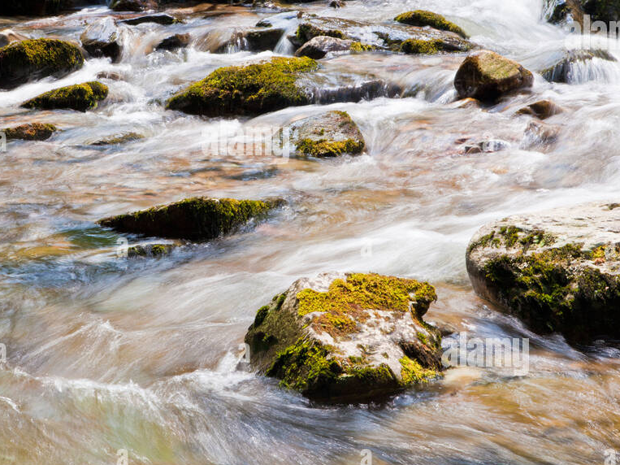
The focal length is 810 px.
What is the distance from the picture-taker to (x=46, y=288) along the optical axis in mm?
4299

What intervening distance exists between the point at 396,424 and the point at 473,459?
0.31 metres

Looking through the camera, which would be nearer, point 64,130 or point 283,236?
point 283,236

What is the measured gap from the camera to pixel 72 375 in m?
3.56

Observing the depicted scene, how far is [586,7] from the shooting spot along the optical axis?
34.7 feet

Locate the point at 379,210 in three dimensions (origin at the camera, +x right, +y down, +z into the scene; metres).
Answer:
(0.48, -0.15, 5.66)

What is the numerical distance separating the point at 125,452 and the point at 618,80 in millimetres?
7196

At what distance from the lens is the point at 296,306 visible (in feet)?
11.6

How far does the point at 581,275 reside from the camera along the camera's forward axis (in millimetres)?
3949

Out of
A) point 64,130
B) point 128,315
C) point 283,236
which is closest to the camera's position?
point 128,315

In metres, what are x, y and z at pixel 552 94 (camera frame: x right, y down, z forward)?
(2.38, -1.37, 8.11)

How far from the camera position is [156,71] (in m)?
8.75

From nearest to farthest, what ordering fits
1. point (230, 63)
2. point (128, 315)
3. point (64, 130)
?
1. point (128, 315)
2. point (64, 130)
3. point (230, 63)

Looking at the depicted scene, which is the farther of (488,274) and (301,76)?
(301,76)

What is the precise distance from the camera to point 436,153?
6832 mm

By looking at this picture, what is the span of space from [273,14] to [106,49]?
7.69 feet

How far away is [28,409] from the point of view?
3.23m

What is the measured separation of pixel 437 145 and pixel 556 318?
3261 millimetres

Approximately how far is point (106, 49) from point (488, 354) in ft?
22.0

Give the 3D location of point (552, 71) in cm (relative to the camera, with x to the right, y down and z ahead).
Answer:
(254, -170, 862)

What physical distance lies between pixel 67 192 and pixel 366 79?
369cm

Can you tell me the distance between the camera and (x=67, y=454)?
9.73 feet

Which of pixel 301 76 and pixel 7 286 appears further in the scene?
pixel 301 76
